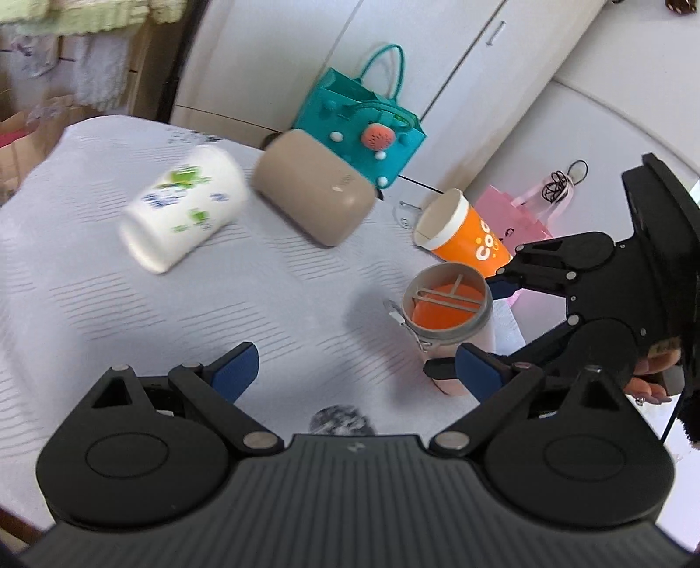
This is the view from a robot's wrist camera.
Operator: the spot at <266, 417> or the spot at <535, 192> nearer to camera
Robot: The spot at <266, 417>.
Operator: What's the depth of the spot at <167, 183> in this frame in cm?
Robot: 18.0 cm.
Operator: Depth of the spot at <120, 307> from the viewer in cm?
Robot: 16.6 cm.
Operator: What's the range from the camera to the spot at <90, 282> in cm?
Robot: 16.1 cm.
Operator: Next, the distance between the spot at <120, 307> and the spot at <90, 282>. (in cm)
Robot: 3.0 cm.
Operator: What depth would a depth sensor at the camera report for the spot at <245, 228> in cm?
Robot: 27.0 cm.
